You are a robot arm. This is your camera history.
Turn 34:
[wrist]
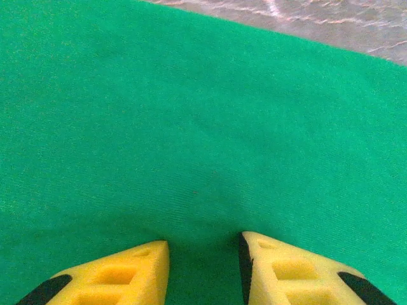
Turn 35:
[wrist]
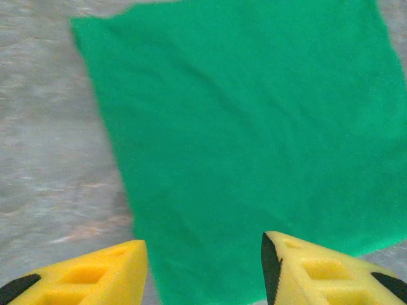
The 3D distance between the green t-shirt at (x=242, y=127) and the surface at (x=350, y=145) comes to 4 inches.
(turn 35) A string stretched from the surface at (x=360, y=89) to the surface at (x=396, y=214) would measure 5 inches.
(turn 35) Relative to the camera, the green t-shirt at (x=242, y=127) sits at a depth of 8 inches.
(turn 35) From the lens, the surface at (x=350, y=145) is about 9 inches away.
